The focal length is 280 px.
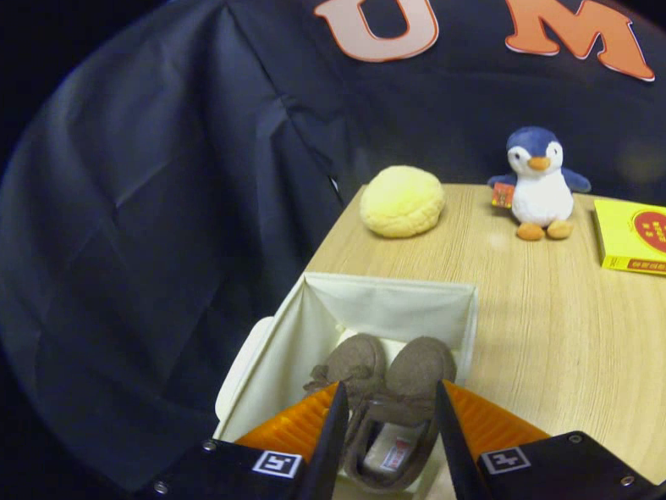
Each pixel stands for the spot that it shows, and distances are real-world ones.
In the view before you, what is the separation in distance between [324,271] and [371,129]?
51.5 centimetres

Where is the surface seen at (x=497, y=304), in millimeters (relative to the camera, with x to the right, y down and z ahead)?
(244, 92, 356)

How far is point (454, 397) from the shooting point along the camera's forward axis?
10.2 centimetres

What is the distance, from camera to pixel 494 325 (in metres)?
0.336

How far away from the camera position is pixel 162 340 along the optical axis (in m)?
0.578

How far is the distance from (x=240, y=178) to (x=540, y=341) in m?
0.858

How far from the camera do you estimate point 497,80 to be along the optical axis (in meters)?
0.436

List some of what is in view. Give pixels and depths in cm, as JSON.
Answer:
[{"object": "open cream fabric storage box", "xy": [316, 331], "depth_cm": 32.6}]

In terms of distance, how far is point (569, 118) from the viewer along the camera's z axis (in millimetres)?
385

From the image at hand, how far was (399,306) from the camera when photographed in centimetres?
26.9

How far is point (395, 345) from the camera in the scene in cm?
32.5

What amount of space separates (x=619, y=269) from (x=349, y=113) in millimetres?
820

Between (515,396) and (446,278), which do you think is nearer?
(515,396)

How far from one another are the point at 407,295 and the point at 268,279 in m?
0.728

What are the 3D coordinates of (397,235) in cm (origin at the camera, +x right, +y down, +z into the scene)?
(12.2, -3.4, 52.4)

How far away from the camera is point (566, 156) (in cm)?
45.3

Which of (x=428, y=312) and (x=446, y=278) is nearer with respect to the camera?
(x=428, y=312)
